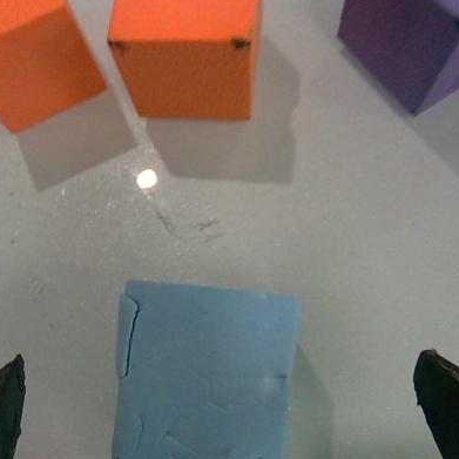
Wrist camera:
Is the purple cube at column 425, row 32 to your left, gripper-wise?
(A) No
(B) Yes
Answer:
(A)
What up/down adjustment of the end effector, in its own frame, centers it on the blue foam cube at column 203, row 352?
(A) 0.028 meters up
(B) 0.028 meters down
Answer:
(B)
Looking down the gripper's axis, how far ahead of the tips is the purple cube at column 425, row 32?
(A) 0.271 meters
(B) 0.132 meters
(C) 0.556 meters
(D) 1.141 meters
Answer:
(B)
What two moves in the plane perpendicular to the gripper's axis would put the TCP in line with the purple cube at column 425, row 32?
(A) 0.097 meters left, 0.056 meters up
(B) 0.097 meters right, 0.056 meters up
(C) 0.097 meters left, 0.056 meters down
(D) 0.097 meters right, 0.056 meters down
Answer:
(B)
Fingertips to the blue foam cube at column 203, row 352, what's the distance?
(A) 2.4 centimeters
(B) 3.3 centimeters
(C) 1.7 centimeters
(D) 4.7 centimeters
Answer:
(D)
